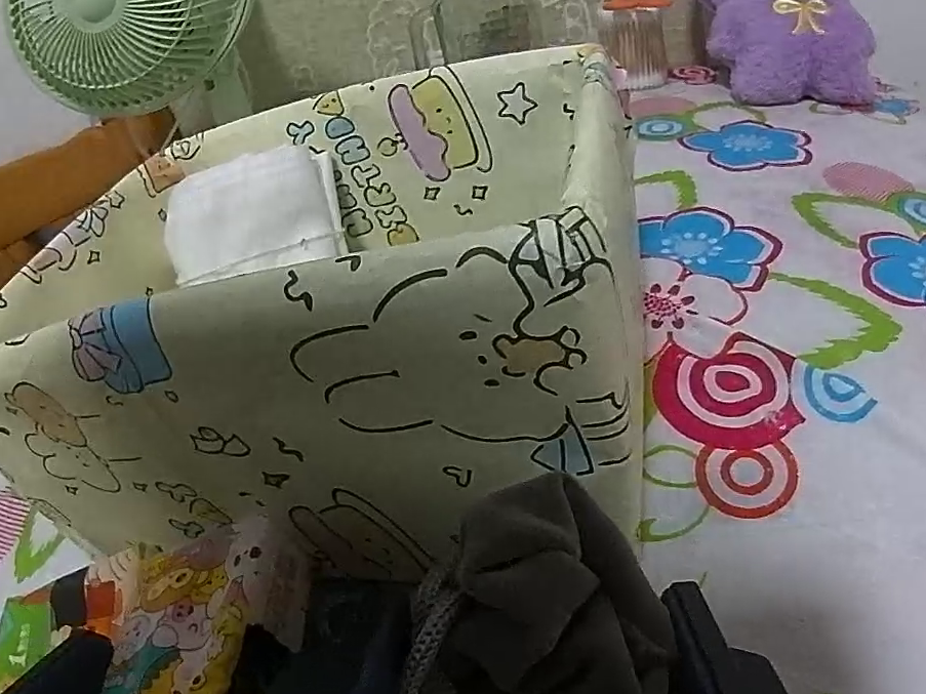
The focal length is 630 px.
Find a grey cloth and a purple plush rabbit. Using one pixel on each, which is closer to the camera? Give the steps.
Grey cloth: at (558, 649), depth ≈ 9.6 cm
Purple plush rabbit: at (786, 25), depth ≈ 36.2 cm
Compare the depths: 9.6 < 36.2
Closer to the camera: grey cloth
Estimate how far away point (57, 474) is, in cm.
14.1
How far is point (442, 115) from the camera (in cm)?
20.7
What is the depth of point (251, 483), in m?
0.13
